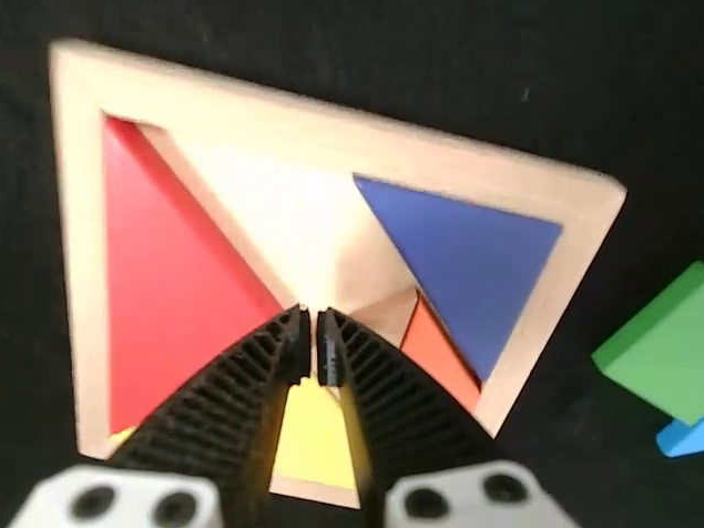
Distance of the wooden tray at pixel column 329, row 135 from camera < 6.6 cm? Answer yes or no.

no

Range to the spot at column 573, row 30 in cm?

10.0

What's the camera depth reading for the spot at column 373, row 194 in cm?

11.9

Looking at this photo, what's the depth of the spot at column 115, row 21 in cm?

10.6

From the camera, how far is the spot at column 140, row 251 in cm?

12.9

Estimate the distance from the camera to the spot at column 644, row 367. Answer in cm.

13.1

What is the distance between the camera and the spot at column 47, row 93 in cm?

11.5

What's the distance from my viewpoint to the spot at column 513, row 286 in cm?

12.9

